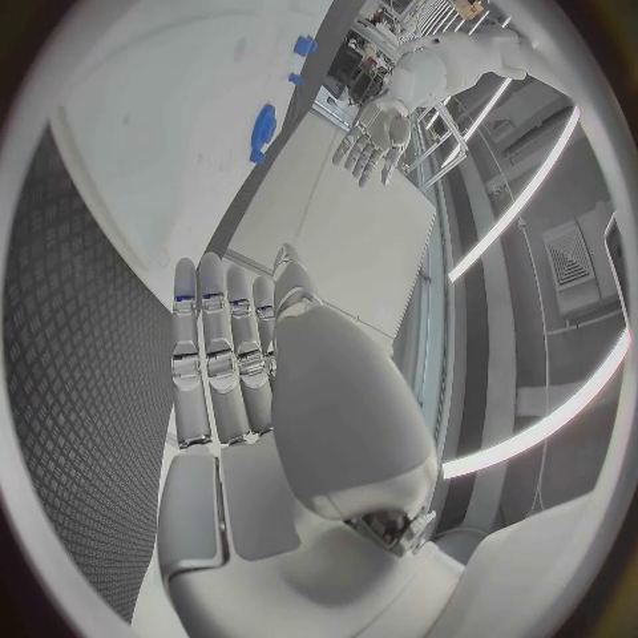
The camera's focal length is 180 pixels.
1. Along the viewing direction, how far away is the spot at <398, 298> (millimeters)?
From the lens, the spot at <398, 298> is about 1299 mm away.
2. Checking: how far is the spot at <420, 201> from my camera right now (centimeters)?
In camera coordinates, the spot at <420, 201> has a depth of 115.5 cm.
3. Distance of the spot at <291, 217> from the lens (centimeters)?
The range from the camera to the spot at <291, 217> is 105.0 cm.
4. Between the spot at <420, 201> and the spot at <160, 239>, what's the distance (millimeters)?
Straight-line distance, the spot at <420, 201> to the spot at <160, 239>: 1586 mm.
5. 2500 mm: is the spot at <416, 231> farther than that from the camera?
No.
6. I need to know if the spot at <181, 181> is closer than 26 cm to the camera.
Yes.
